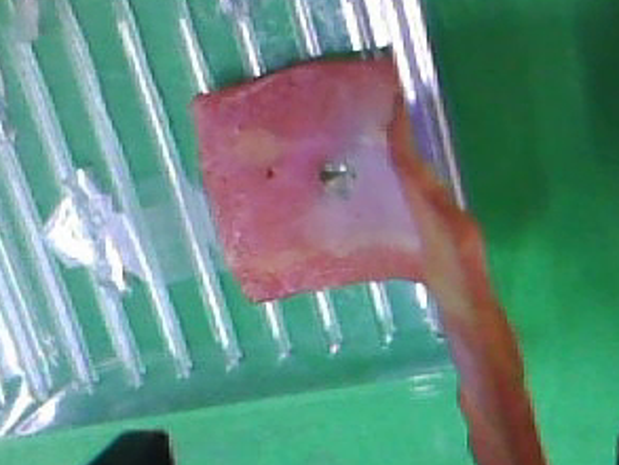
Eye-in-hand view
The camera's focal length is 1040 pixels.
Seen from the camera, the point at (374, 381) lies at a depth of 21 centimeters.
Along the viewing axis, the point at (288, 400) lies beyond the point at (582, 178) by 3 centimeters.
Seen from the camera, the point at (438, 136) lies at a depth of 19 centimeters.
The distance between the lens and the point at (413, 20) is 18 centimeters.
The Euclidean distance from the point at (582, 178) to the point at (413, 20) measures 4 centimeters.
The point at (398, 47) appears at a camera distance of 18 centimeters.
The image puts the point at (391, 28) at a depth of 18 centimeters.
